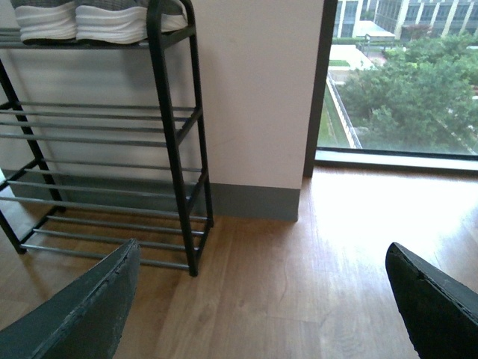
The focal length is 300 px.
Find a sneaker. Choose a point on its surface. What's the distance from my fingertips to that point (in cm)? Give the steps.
Where the fingertips would meet: at (262, 250), depth ≈ 10.0 cm
Sneaker: at (42, 19), depth ≈ 44.8 cm
Ahead = object depth − fingertip depth = 44.8 − 10.0 = 34.8 cm
Right of the fingertips ≈ -30.7 cm
Down from the fingertips ≈ -27.2 cm
Distance = √(ahead² + right² + down²) = √(34.8² + (-30.7)² + (-27.2)²) = 53.8 cm
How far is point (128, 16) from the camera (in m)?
0.432
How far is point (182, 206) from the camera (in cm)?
61.6
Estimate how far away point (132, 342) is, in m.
0.589
